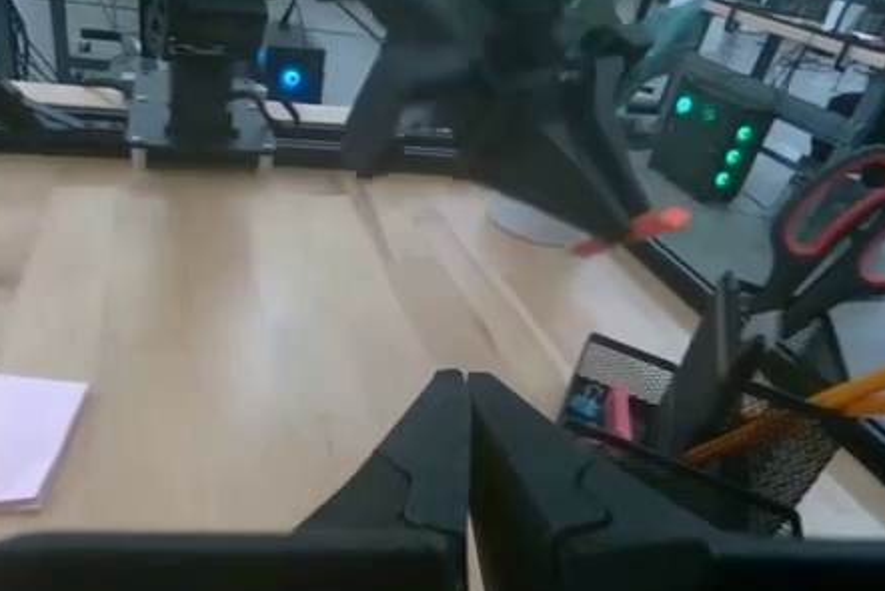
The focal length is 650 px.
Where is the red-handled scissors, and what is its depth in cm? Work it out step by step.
Location: (837, 221)
Opposite edges: (821, 175), (865, 297)
Size in the image = sqrt((865 - 821)^2 + (297 - 175)^2) = 130 px
Real size ≈ 6.3 cm
Depth = focal length * real size / size in the image = 650 * 6.3 / 130 = 31.5 cm
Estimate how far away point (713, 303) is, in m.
0.32
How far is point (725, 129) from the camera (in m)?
3.07
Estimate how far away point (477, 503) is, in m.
0.09
